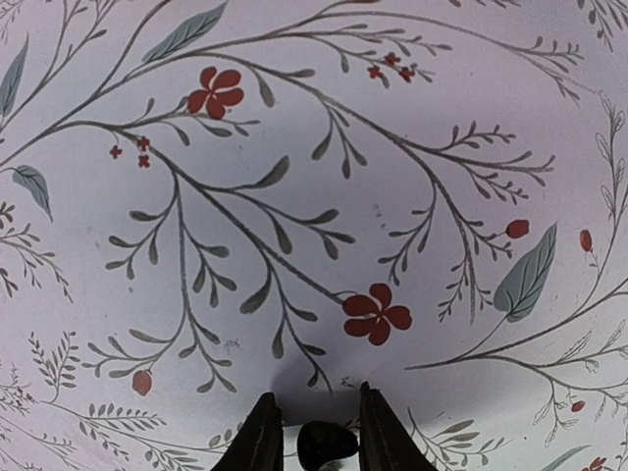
Would the point at <396, 142> be more than 4 cm from the camera in this shot? (yes/no)
yes
What's the depth to the point at <112, 148>? (Unit: cm) No need to be exact.
around 8 cm
Depth of the point at <353, 395> from the viewer? (Unit: cm) No need to be exact.
around 9 cm
the depth at the point at <263, 239>? (Unit: cm) No need to be exact.
around 9 cm
Please report the distance between the lens and the point at <307, 147>. (Unit: cm) No need to be exact.
around 8 cm
